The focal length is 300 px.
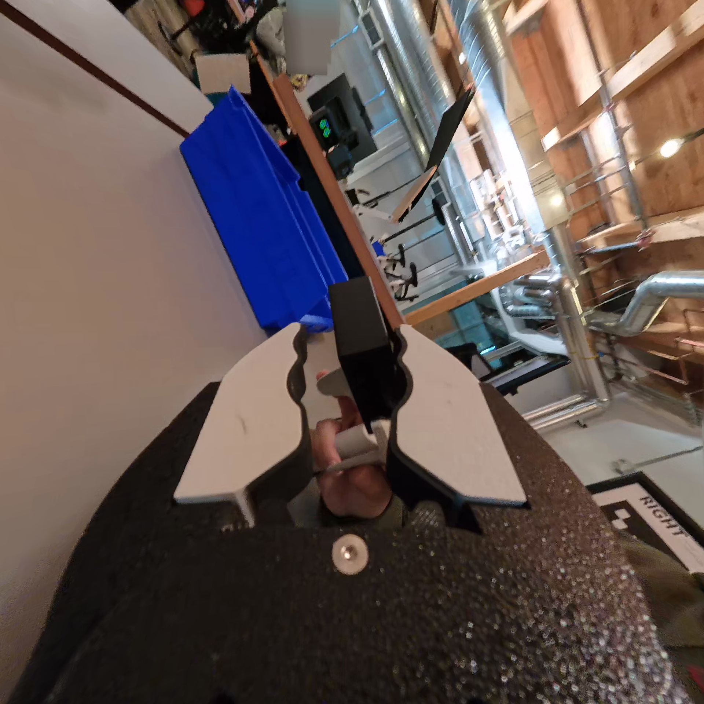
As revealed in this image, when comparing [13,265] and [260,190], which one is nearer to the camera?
[13,265]

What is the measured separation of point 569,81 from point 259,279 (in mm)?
4610

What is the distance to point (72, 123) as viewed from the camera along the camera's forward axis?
9.28 inches

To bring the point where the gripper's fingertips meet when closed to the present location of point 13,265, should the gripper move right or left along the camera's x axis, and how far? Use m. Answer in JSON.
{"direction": "left", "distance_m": 0.177}

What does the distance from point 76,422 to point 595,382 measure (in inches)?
172.33

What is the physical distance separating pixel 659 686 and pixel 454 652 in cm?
2.8

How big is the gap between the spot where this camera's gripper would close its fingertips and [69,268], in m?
0.182

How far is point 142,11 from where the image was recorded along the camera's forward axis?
243.9cm

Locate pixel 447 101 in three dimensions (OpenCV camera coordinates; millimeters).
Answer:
(1505, -3958, 4672)

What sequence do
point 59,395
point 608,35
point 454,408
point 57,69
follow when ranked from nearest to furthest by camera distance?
point 454,408
point 59,395
point 57,69
point 608,35

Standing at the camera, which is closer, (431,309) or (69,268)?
(69,268)

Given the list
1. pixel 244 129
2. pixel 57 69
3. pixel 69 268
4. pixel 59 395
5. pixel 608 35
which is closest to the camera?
pixel 59 395

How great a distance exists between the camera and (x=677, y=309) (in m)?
3.076

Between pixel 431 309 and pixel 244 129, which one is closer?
pixel 244 129

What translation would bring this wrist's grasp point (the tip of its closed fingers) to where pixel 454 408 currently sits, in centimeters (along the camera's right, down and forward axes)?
(2.9, 2.6, -6.1)

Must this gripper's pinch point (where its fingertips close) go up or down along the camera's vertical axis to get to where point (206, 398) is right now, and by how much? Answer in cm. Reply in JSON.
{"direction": "down", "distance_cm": 2.4}

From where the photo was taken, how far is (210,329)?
0.283m

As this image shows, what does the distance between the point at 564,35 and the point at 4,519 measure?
16.060 ft

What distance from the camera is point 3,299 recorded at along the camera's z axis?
0.474 ft

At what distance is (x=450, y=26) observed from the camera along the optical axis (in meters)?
3.846

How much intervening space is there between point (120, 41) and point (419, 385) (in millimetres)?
575

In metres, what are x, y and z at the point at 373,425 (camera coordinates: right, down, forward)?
(0.012, 0.040, 0.162)

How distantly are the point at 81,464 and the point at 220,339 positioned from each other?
0.160 m

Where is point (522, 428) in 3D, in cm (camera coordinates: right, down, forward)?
(4.4, 2.0, 7.7)

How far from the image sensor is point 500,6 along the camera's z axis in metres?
2.795

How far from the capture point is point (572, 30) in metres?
2.866

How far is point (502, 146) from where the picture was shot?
3.255 m
